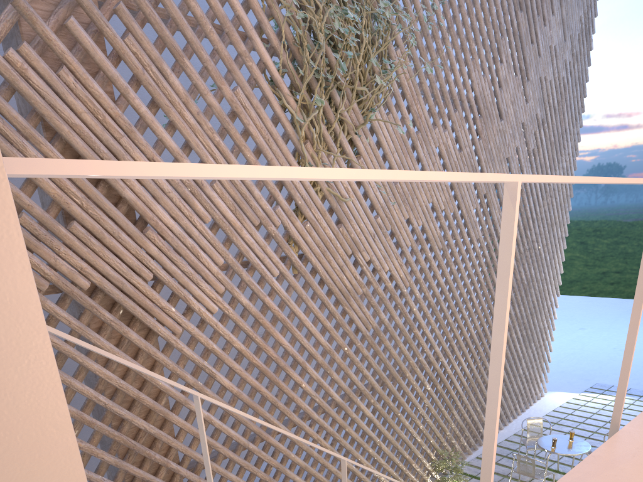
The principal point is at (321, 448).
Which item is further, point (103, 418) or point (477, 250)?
point (477, 250)

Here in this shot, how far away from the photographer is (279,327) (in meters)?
4.09

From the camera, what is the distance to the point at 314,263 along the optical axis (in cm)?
232

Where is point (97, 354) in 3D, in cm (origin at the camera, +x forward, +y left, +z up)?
(170, 74, 31)

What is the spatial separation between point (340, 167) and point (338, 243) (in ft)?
1.05

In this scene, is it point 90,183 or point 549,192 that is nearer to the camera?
point 90,183

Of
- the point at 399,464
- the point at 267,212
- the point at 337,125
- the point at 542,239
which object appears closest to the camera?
the point at 267,212

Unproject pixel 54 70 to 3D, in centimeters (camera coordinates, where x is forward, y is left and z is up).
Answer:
(145, 75, 107)

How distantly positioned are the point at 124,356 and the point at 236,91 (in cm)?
102

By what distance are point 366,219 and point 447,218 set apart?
895 mm

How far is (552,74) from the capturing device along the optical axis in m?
3.84

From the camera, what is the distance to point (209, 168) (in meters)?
0.33

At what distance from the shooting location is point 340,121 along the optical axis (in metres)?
2.32

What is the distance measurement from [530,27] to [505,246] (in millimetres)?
3969

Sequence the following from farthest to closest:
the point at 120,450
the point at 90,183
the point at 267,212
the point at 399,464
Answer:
1. the point at 399,464
2. the point at 267,212
3. the point at 120,450
4. the point at 90,183

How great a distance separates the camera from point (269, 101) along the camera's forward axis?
6.39 feet

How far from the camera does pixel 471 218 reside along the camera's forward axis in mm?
3371

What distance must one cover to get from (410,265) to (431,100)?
827 mm

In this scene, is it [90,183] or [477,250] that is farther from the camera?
[477,250]

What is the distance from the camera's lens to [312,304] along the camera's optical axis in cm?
236

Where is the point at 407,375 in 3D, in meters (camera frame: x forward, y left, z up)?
(3.19, -0.53, 0.45)

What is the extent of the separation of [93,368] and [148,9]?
1.07 m

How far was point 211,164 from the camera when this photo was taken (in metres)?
0.34
